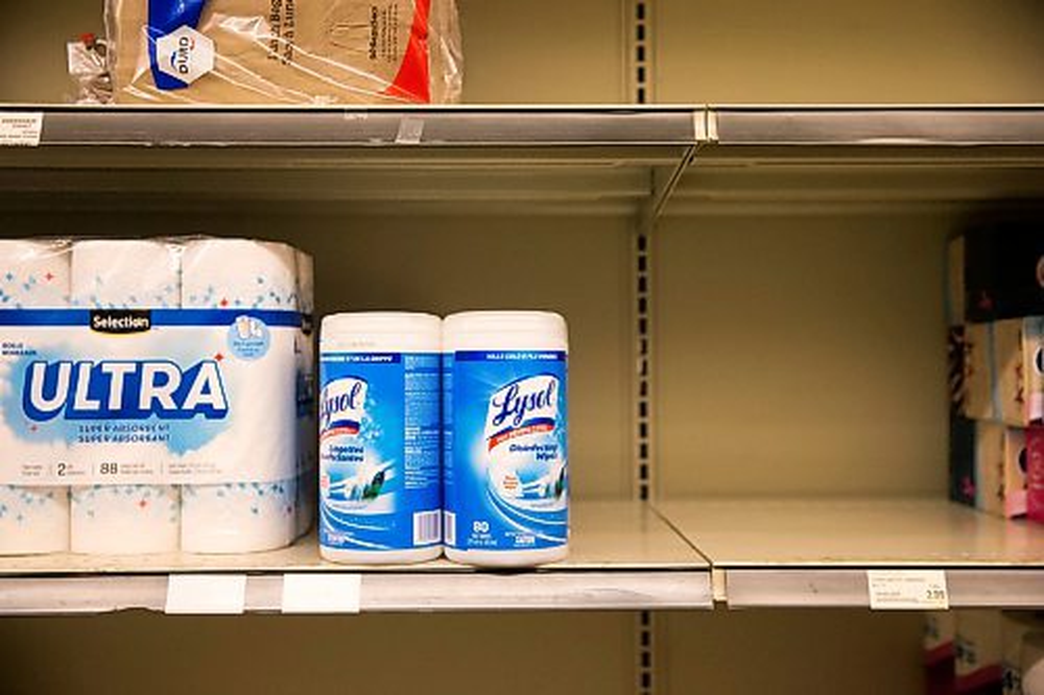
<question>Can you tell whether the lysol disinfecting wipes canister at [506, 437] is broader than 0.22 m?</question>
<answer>No.</answer>
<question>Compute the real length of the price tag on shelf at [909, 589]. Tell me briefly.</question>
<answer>Somewhere around 0.07 m.</answer>
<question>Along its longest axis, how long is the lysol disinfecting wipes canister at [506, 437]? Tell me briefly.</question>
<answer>Looks like 0.21 m.</answer>
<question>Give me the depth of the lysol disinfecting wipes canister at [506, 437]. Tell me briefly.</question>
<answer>About 1.26 m.</answer>
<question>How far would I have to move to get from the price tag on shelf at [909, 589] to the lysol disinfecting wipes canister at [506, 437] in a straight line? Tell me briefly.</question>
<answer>That's roughly 0.36 m.</answer>
